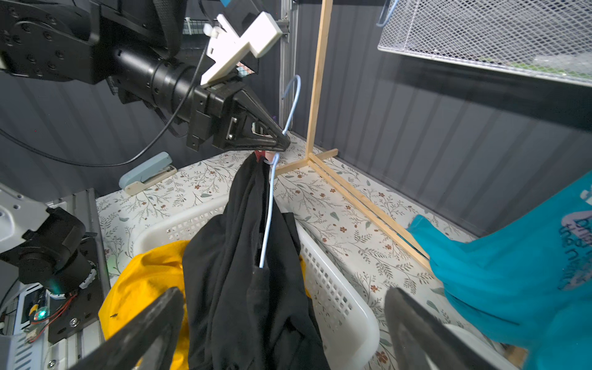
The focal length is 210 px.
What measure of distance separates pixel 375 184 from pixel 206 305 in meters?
0.574

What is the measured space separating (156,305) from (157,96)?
216mm

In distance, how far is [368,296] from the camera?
0.405 meters

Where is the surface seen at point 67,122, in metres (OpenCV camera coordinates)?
(-0.545, -0.137, 0.513)

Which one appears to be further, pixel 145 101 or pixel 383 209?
pixel 383 209

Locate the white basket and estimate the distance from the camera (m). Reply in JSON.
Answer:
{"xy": [336, 298], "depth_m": 0.329}

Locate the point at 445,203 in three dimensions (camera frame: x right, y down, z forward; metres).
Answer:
(0.446, 0.058, 0.582)

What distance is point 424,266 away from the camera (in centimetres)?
45.0

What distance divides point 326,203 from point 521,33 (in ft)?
1.494

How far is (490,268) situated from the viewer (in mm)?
368

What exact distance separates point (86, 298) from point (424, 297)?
2.086 feet

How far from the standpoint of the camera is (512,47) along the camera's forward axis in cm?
31.7

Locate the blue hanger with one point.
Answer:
[268, 224]

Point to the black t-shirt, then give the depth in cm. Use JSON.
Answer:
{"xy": [250, 256], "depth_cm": 27.3}

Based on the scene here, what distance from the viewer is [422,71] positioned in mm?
511

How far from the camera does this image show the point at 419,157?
59.0 cm

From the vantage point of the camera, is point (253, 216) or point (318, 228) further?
point (318, 228)

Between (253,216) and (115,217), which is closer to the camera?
(253,216)

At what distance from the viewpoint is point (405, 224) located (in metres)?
0.550

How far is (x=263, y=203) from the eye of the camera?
32.2cm
